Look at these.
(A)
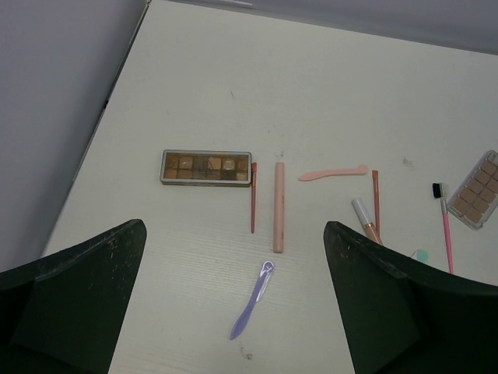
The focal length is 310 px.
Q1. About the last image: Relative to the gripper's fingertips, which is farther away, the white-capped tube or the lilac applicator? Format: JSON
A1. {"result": "white-capped tube"}

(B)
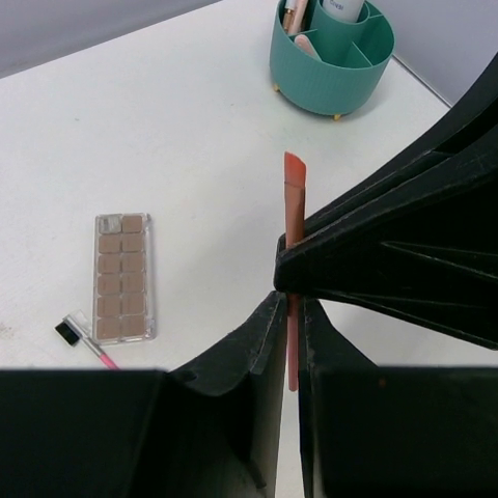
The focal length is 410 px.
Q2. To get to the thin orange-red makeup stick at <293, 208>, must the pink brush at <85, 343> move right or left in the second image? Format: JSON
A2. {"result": "right"}

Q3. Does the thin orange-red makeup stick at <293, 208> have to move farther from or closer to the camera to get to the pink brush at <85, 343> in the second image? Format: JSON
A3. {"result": "farther"}

